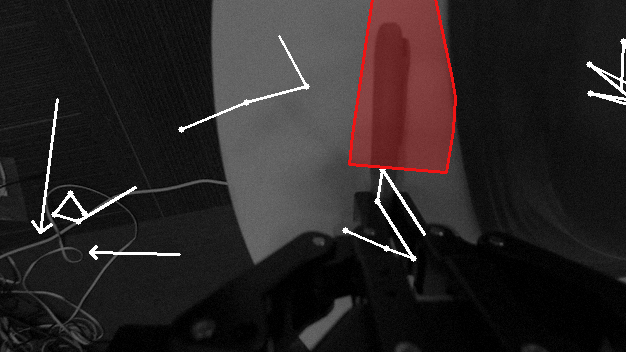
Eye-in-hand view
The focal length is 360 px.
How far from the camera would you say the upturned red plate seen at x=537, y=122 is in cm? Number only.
16.9
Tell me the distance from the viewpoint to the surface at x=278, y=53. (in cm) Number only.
16.3
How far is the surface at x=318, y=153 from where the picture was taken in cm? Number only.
18.5
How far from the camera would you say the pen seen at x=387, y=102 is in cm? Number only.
14.9
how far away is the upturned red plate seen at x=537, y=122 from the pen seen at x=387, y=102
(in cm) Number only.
7.8
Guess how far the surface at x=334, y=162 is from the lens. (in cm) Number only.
18.7
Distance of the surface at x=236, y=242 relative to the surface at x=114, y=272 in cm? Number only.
41.0
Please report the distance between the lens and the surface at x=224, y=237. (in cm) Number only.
108.2
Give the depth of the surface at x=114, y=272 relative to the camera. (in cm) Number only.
113.3
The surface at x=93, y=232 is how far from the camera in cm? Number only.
107.0
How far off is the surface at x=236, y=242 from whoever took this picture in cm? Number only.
109.1
